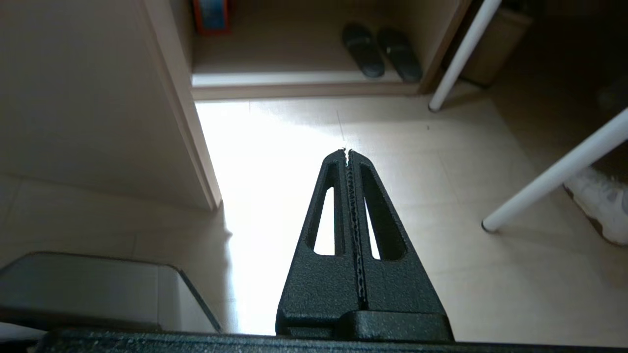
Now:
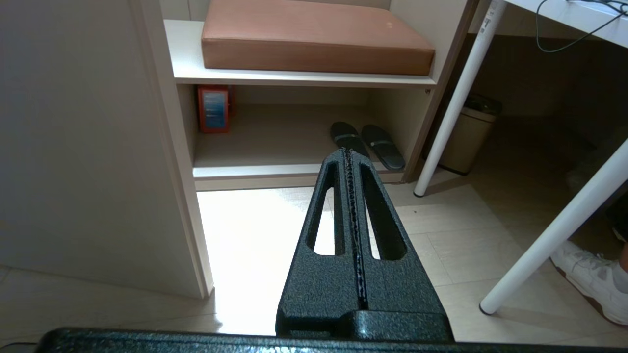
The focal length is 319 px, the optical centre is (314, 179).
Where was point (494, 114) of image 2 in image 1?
[532, 16]
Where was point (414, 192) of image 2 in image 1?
[429, 107]
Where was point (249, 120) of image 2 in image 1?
[252, 19]
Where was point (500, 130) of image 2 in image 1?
[534, 36]
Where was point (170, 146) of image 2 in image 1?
[159, 55]
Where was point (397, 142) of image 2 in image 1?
[416, 49]
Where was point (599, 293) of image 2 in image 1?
[603, 214]
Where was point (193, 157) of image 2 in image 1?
[191, 64]
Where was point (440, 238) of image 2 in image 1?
[451, 155]
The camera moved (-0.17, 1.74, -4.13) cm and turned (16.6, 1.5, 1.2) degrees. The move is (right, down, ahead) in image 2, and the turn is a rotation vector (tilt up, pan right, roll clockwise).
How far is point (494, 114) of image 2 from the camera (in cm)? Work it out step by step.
Same point in image 1: (532, 16)
Lens distortion: small
With the camera's turn undone = (532, 16) rotated by (-16.6, -1.5, -1.2) degrees = (498, 118)
Shift in x = 498 - 494 = 4 px, too small to triangulate
Depth by eye: about 115.1 cm
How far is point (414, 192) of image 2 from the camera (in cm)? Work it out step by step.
Same point in image 1: (429, 107)
Lens distortion: small
With the camera's turn undone = (429, 107) rotated by (-16.6, -1.5, -1.2) degrees = (417, 199)
Shift in y = 199 - 192 = 7 px, too small to triangulate
Depth by eye: about 121.1 cm
